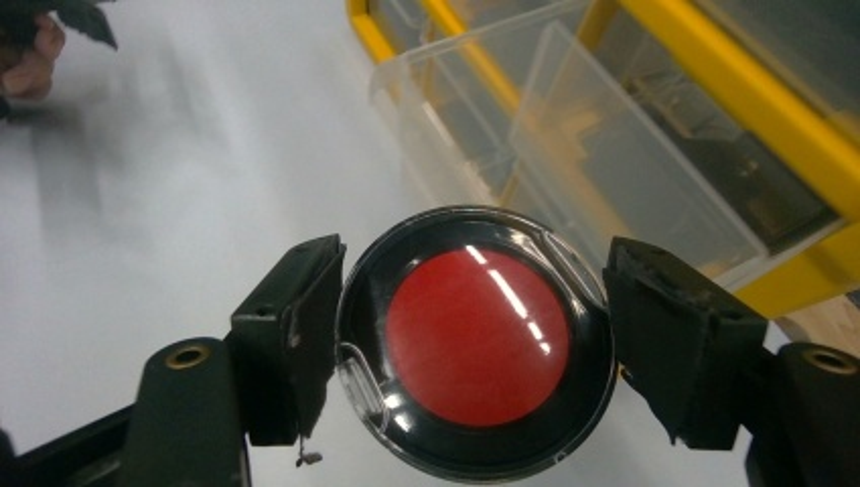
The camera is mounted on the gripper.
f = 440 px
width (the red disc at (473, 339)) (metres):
0.03
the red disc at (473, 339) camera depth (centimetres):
8
